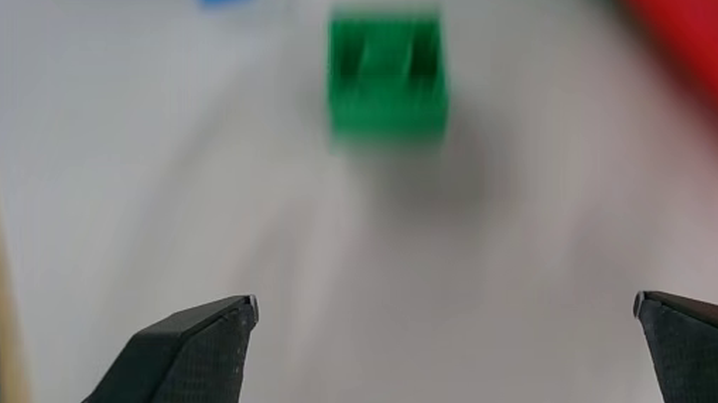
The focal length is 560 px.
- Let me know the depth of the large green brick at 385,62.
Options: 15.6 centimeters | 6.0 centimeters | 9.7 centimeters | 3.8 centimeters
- 15.6 centimeters
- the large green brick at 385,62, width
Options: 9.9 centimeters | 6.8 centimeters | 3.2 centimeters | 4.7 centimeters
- 3.2 centimeters
